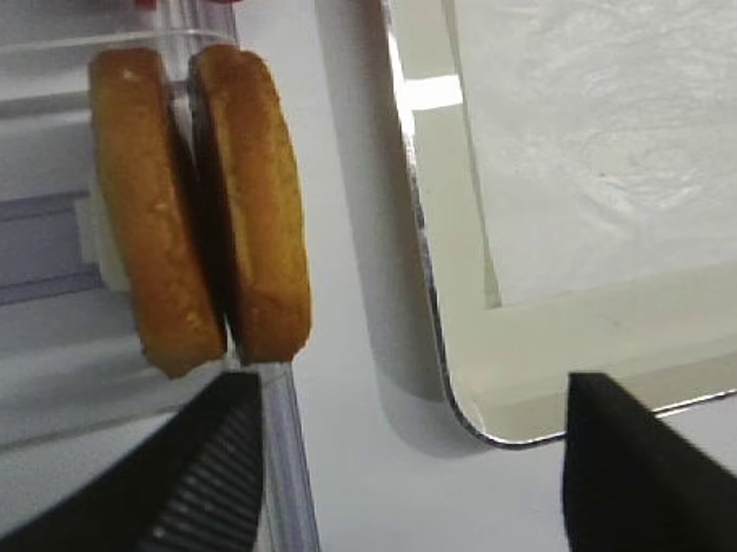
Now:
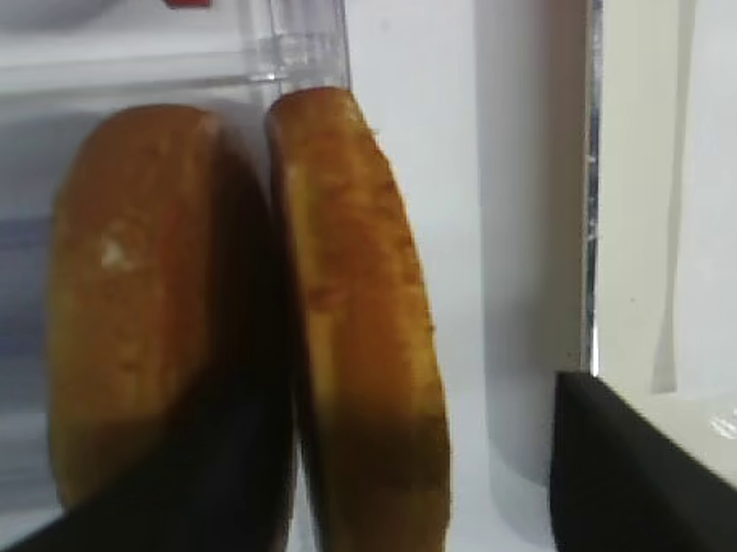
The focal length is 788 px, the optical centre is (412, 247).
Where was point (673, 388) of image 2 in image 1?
[499, 304]
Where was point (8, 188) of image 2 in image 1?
[13, 174]
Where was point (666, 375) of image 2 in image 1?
[494, 295]
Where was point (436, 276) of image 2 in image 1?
[317, 228]
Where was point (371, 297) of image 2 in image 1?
[251, 86]
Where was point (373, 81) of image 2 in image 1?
hidden
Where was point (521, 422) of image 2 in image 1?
[394, 341]
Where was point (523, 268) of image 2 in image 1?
[378, 219]
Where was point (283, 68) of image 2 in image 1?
hidden
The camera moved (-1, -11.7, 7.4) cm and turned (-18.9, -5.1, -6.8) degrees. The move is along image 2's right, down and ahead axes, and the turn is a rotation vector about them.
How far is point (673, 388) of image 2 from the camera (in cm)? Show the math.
Match in image 1: (499, 304)
Lens distortion: small
Corrected for the turn = (499, 304) rotated by (18.9, 5.1, 6.8) degrees = (583, 54)
Shift in y = 54 - 388 = -334 px
Pixels from centre = 54 - 247 = -193 px
Depth = (focal length * move down - pixels from centre * move ahead) / shift = (788 * (-11.7) - (-193) * 7.4) / (-334) = (-9219.6 - (-1428.2)) / (-334) = -7791.4 / (-334) = 23.3 cm
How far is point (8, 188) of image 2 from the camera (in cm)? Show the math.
Match in image 1: (13, 174)
Lens distortion: small
Corrected for the turn = (13, 174) rotated by (18.9, 5.1, 6.8) degrees = (91, -145)
Shift in y = -145 - 188 = -333 px
Pixels from centre = -145 - 247 = -392 px
Depth = (focal length * move down - pixels from centre * move ahead) / shift = (788 * (-11.7) - (-392) * 7.4) / (-333) = (-9219.6 - (-2900.8)) / (-333) = -6318.8 / (-333) = 19.0 cm
